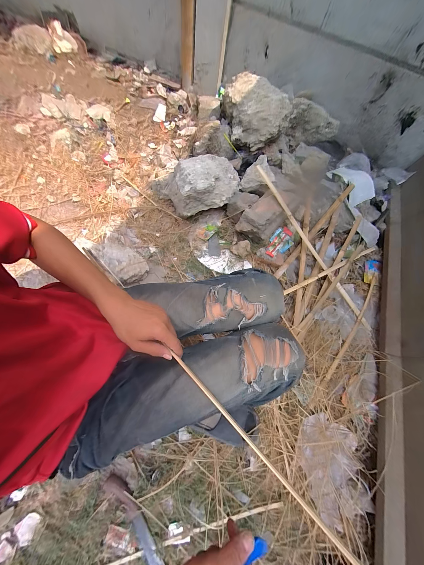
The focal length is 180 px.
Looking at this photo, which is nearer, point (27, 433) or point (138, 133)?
point (27, 433)

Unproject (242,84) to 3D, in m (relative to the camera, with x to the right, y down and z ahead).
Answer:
(0.158, -1.033, 0.956)

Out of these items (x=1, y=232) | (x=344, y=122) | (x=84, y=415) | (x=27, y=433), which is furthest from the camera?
(x=344, y=122)

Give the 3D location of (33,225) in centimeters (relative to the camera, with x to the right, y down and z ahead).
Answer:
(-31.8, -10.2, 32.6)

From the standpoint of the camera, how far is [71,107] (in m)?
1.020

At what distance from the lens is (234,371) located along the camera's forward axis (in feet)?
1.039

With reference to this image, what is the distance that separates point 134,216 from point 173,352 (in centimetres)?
80.4

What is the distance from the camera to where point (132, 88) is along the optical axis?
1132 mm

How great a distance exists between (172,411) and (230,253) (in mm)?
708

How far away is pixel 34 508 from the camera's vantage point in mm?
530

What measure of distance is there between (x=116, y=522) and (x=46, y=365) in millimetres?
600

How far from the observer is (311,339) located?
2.596 feet

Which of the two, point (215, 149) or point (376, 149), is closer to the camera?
point (215, 149)

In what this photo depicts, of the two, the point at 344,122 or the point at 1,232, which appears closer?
the point at 1,232

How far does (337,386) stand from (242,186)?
1.005m

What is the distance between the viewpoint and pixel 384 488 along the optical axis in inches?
22.45

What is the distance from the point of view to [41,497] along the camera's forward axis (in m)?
0.542

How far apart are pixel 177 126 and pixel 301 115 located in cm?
75.5

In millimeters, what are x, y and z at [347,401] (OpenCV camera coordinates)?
(532, 467, 721)

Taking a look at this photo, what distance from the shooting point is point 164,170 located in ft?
3.282

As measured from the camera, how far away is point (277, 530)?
55.8 centimetres

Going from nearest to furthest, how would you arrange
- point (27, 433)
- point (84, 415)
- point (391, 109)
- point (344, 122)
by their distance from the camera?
point (27, 433)
point (84, 415)
point (391, 109)
point (344, 122)

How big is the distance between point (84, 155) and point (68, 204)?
0.990 ft
